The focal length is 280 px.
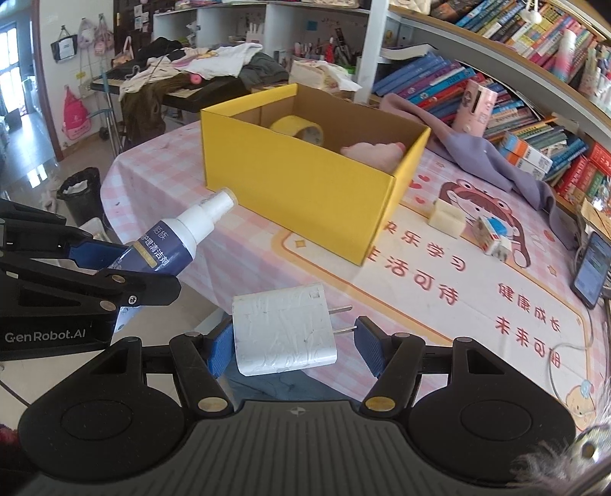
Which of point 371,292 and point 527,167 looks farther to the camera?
point 527,167

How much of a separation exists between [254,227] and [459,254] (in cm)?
28.2

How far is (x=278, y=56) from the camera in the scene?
865mm

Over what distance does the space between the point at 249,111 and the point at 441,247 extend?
33.0 cm

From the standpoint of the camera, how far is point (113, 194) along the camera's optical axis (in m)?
0.487

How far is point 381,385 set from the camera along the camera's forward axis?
63 mm

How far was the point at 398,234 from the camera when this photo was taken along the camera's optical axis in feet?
1.192

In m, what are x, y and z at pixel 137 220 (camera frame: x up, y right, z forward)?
(0.074, -0.339, 0.541)

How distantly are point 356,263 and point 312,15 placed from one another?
1091 millimetres

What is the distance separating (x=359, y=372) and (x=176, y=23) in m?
1.662

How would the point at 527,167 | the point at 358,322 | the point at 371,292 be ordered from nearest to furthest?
1. the point at 358,322
2. the point at 371,292
3. the point at 527,167

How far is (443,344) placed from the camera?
25.7cm

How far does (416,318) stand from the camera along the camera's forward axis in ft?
0.906

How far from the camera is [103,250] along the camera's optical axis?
146 mm

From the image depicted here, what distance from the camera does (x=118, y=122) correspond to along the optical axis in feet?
3.256

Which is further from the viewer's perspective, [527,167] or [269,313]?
[527,167]

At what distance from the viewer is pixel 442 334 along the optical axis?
264 millimetres

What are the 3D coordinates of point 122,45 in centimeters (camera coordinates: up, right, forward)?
(172.4, -143.1, 152.8)

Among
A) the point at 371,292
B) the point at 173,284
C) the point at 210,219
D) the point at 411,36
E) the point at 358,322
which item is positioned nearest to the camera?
the point at 358,322

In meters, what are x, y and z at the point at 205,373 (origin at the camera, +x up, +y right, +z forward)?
(-0.033, -0.025, 0.071)

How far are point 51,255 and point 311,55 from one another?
1031 millimetres

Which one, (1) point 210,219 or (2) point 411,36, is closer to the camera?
(1) point 210,219
